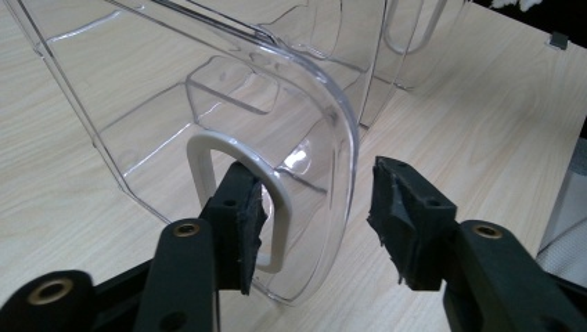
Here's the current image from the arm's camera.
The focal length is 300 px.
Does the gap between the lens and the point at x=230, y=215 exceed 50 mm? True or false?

true

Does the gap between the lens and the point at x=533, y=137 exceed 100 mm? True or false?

true

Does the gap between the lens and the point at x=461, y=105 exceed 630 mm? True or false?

false

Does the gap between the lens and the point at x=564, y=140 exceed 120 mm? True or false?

true

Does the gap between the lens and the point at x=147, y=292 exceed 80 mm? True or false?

false

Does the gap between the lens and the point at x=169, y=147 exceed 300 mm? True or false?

false

